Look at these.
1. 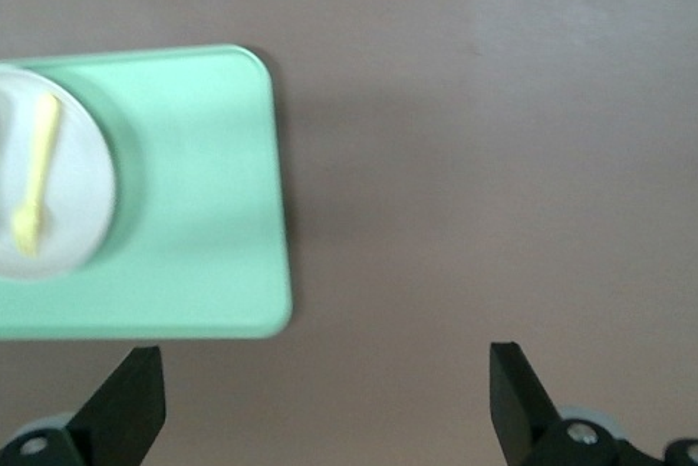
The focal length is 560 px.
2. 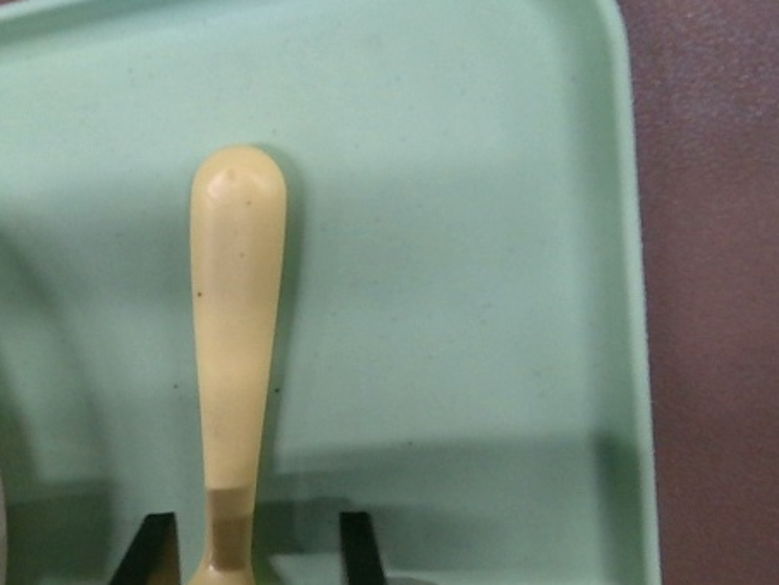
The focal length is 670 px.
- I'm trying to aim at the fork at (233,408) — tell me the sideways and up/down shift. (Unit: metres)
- Left 0.005 m, up 0.039 m
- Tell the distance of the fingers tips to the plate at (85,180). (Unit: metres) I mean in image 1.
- 0.428 m
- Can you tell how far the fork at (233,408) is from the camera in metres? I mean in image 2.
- 0.148 m
